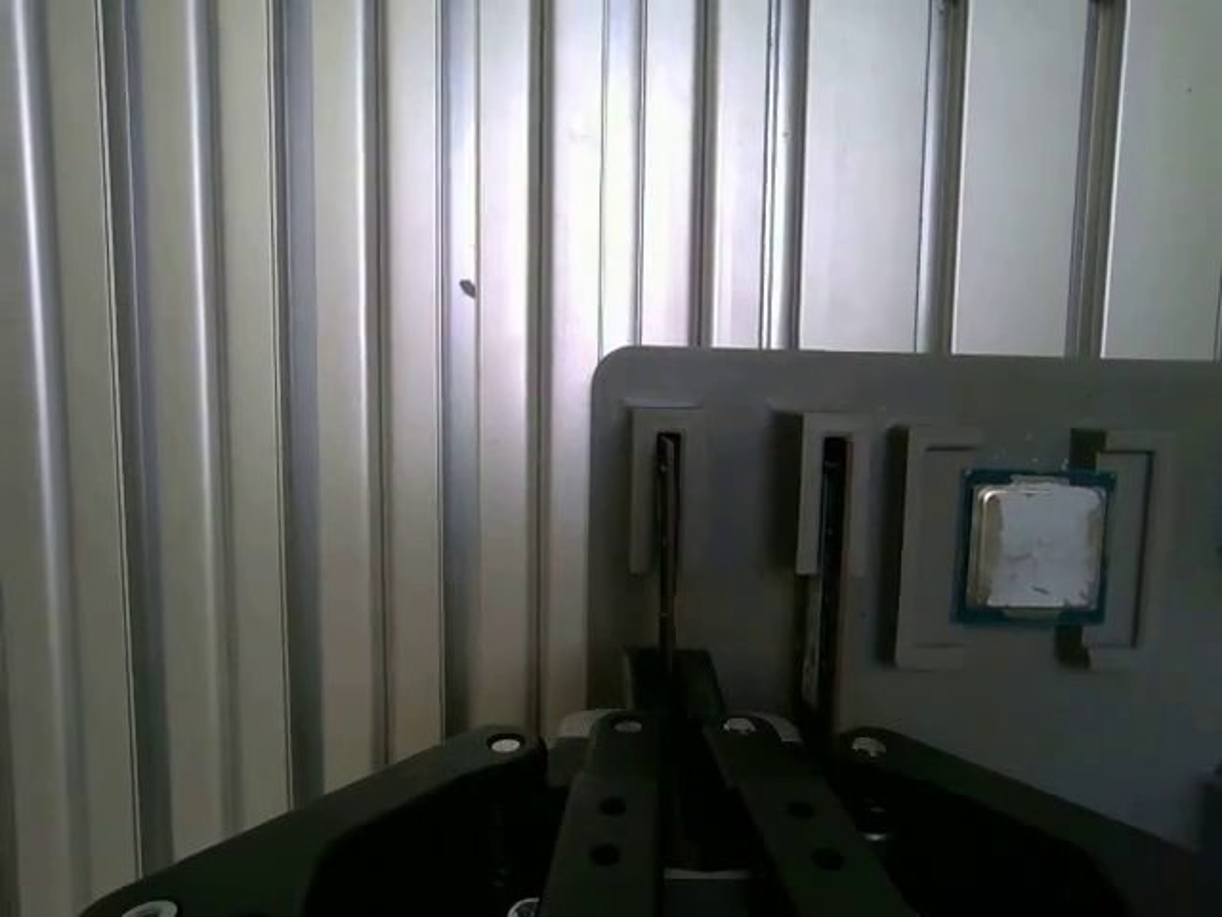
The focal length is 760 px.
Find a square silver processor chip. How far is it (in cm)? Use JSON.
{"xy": [1037, 526], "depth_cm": 17.4}
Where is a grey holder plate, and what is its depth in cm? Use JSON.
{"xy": [1100, 715], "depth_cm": 19.1}
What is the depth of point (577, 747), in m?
0.12
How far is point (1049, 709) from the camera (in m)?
0.19
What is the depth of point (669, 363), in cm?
17.9
